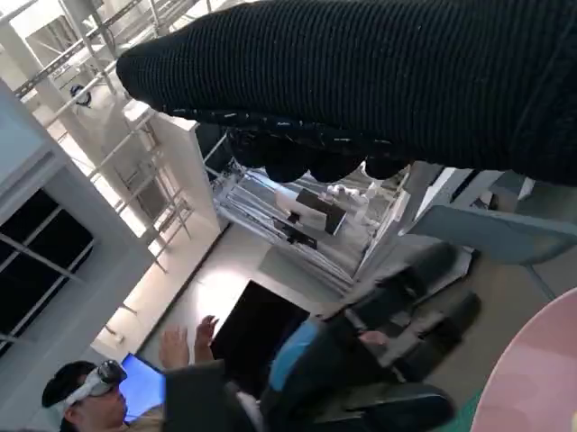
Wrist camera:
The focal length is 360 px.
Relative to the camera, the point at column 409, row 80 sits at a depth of 74 mm.
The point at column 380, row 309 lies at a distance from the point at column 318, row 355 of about 41 mm.
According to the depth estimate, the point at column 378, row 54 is 75 mm from the camera.
